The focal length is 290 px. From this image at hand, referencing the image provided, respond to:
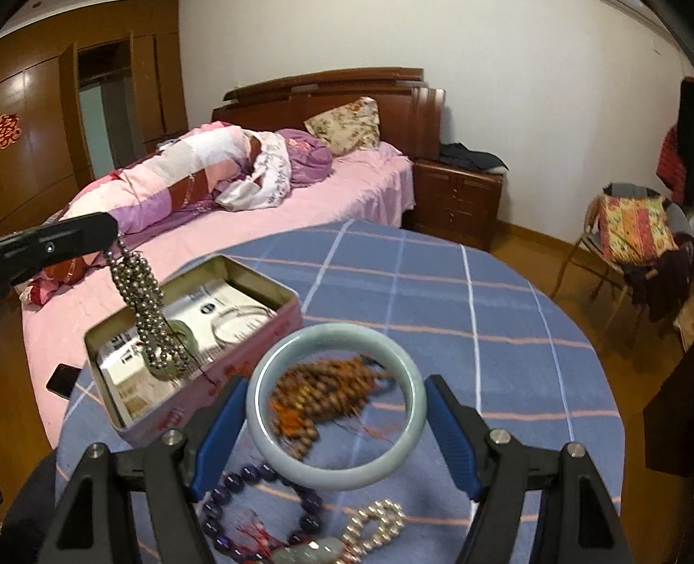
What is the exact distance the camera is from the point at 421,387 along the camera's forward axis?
0.346 ft

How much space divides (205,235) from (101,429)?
742mm

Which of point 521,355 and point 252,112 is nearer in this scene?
point 521,355

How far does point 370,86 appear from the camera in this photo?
158.2cm

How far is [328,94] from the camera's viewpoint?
1703 mm

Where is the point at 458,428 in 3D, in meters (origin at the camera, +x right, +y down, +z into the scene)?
(0.036, 0.045, 0.077)

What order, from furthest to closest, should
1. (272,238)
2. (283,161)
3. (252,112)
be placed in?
(252,112), (283,161), (272,238)

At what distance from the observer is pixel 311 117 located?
1.786 metres

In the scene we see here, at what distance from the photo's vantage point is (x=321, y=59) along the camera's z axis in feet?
5.585

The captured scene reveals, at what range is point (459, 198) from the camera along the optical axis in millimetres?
1522

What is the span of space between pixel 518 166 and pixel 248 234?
1.742m

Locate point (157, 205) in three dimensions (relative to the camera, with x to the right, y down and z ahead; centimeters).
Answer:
(-63.0, -27.1, 79.6)

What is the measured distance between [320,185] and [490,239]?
1.030 metres

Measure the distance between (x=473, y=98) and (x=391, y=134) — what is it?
24.83 inches

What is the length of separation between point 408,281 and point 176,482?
0.318m

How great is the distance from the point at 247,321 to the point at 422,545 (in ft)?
0.872

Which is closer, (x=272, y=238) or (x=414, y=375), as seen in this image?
(x=414, y=375)

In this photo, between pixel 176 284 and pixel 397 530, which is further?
pixel 176 284

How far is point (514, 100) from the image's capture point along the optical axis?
1339 millimetres

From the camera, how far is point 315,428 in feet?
0.627

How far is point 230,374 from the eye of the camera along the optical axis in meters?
0.207

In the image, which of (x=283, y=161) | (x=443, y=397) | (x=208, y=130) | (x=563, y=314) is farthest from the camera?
(x=283, y=161)

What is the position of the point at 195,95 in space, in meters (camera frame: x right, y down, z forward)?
(-1.559, -2.043, 2.296)
